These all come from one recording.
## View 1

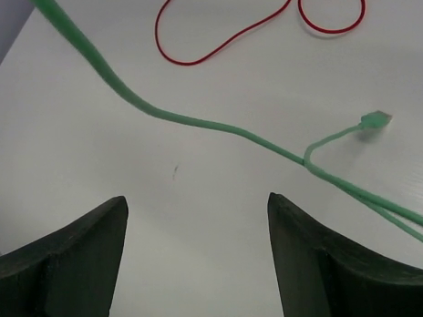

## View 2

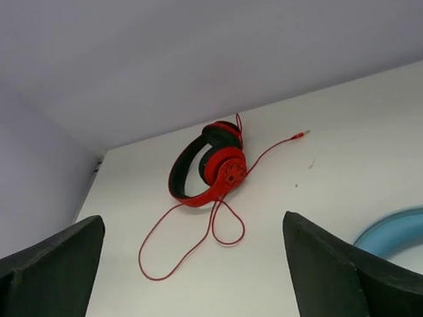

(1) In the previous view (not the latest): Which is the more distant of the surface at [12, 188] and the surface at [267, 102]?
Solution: the surface at [12, 188]
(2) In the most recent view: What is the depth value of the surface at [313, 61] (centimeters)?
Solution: 65.4 cm
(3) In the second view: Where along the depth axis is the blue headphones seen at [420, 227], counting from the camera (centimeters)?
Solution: 41.1 cm
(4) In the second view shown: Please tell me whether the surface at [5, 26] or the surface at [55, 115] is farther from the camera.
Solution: the surface at [55, 115]
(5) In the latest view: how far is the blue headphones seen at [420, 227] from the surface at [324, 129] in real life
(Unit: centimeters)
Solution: 26.0 cm
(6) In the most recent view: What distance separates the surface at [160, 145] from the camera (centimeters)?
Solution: 89.2 cm
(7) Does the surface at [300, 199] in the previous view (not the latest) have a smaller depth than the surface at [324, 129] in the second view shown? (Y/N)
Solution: Y
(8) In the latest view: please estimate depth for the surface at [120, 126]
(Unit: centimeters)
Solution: 93.3 cm
